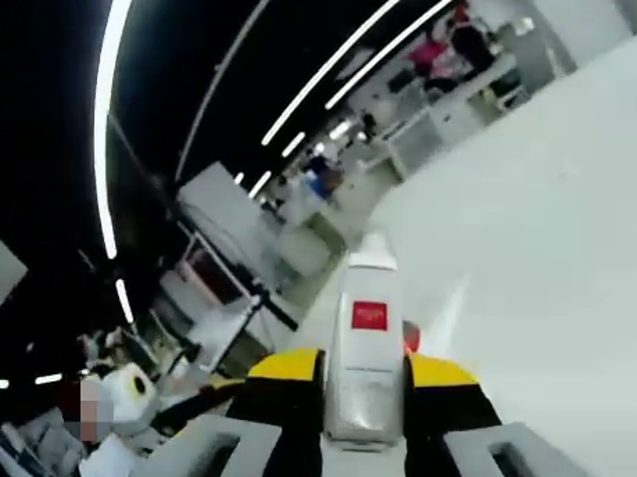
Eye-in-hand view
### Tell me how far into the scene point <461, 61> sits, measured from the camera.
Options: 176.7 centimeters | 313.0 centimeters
313.0 centimeters

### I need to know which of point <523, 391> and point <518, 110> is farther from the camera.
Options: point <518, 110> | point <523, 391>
point <518, 110>

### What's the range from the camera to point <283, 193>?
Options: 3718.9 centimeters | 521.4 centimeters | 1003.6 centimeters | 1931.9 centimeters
521.4 centimeters

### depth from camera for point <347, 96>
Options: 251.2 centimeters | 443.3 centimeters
443.3 centimeters

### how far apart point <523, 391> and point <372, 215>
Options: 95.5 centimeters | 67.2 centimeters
95.5 centimeters

